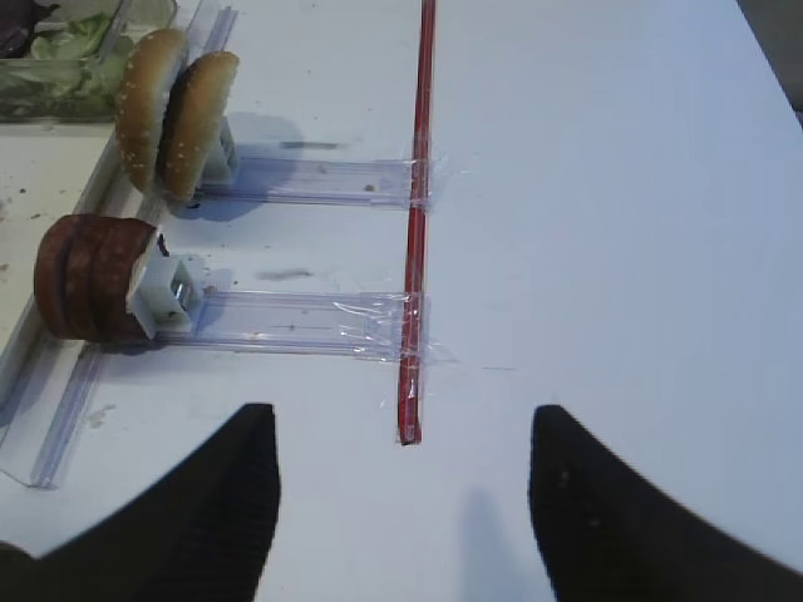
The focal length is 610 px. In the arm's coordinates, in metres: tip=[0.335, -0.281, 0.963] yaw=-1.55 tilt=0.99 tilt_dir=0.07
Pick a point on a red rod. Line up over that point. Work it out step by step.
Red rod: at (410, 391)
Spot straight below the gripper: (430, 594)
Error right in the image: about -0.008 m
Error up in the image: about 0.093 m
Image right, in the arm's axes = (cos(yaw), sin(yaw)) = (cos(-1.55), sin(-1.55)) = (0.021, -1.000)
Image up, in the arm's axes = (-sin(yaw), cos(yaw)) = (1.000, 0.021)
Move = error right * image right + error up * image up = -0.008 * (0.021, -1.000) + 0.093 * (1.000, 0.021) = (0.093, 0.010) m
Target = tip + move = (0.335, -0.281) + (0.093, 0.010) = (0.428, -0.271) m
Length of the move = sqrt(0.093^2 + 0.010^2) = 0.094 m
Lined up before the move (within 0.02 m)? 0.094 >= 0.02, so no
